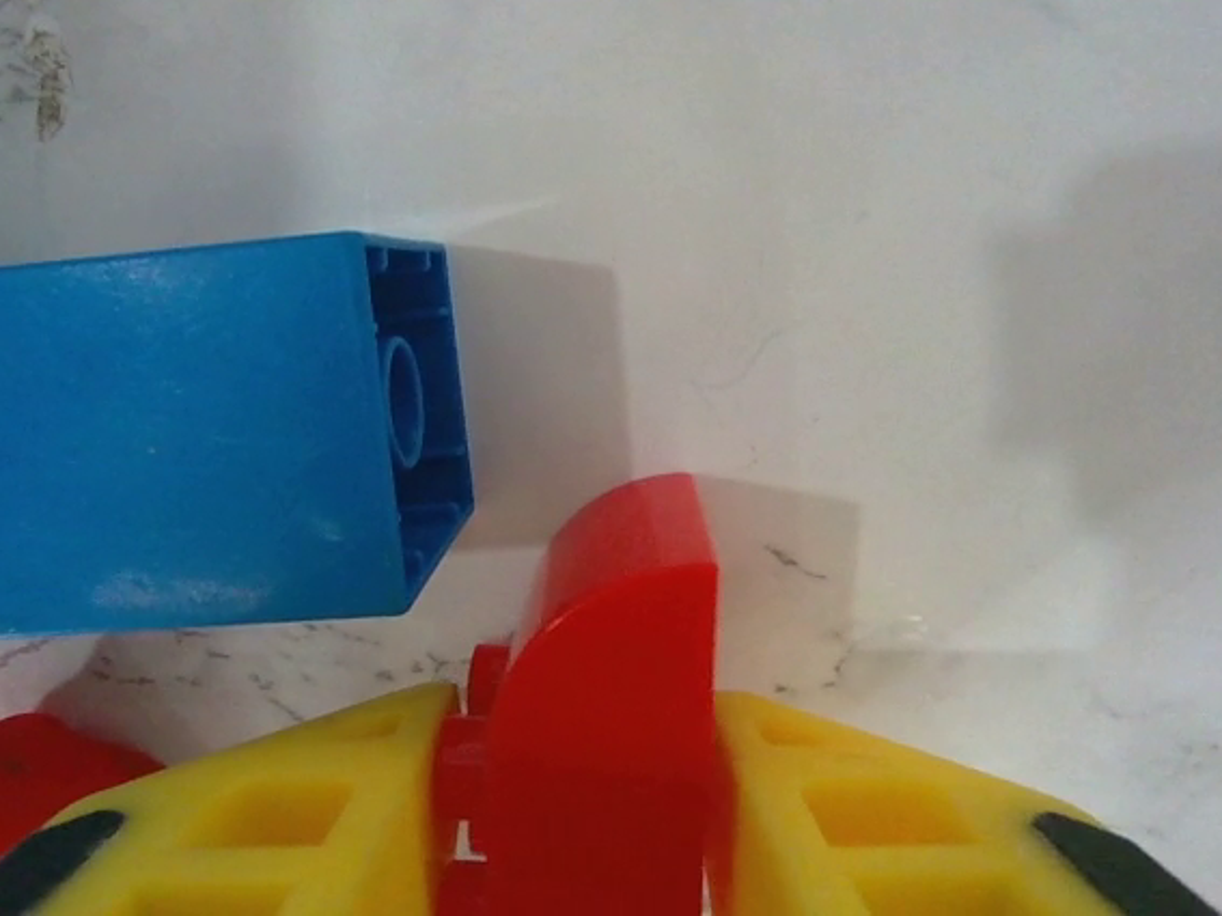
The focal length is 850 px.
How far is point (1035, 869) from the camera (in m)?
0.057
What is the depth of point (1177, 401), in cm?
9.4
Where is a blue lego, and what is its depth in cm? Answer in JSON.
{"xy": [190, 432], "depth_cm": 7.0}
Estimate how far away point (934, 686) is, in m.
0.101
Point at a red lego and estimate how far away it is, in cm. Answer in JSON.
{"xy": [611, 701], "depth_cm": 7.2}
